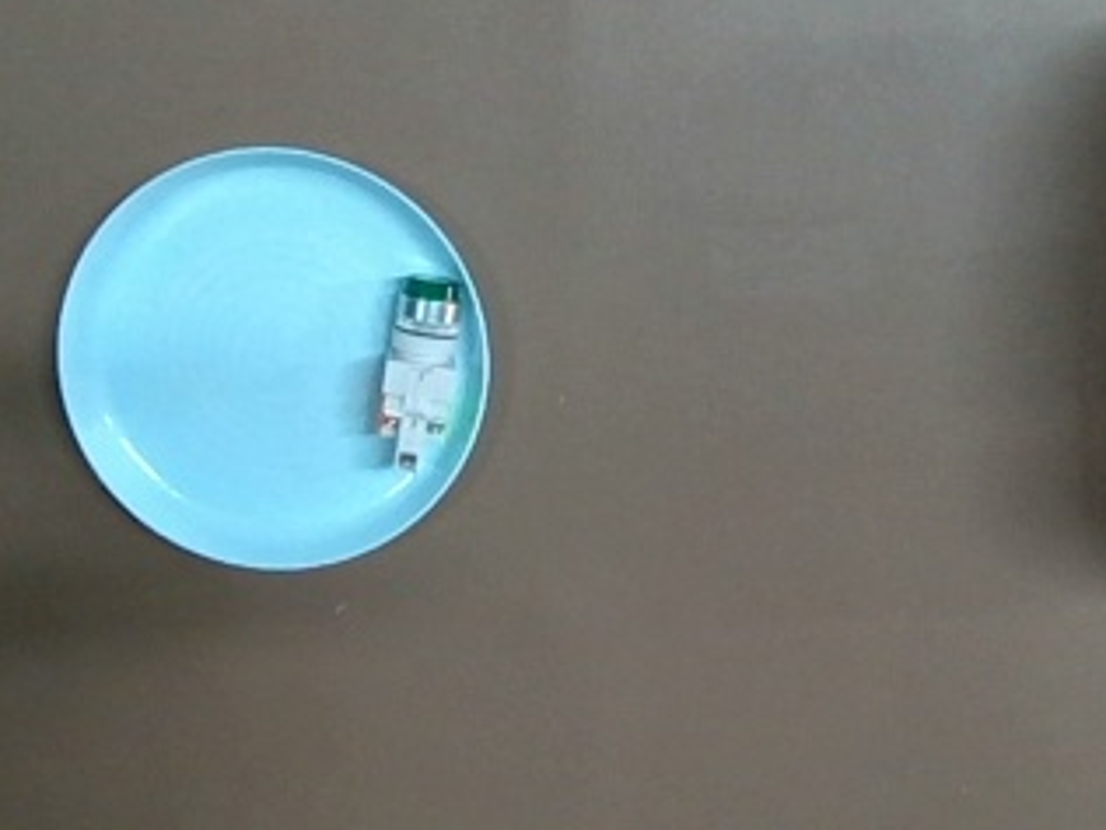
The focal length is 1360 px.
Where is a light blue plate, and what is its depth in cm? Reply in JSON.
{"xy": [222, 330], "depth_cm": 59.4}
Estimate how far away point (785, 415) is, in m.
0.610
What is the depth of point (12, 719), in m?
0.636
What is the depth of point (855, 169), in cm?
58.6
